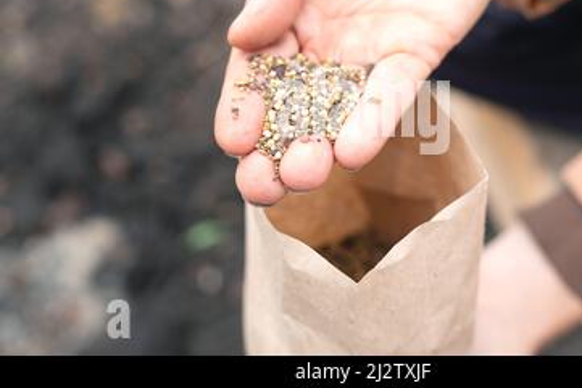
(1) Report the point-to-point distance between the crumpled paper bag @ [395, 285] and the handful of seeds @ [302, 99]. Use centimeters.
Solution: 9.7
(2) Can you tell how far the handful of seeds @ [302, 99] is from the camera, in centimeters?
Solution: 55.8
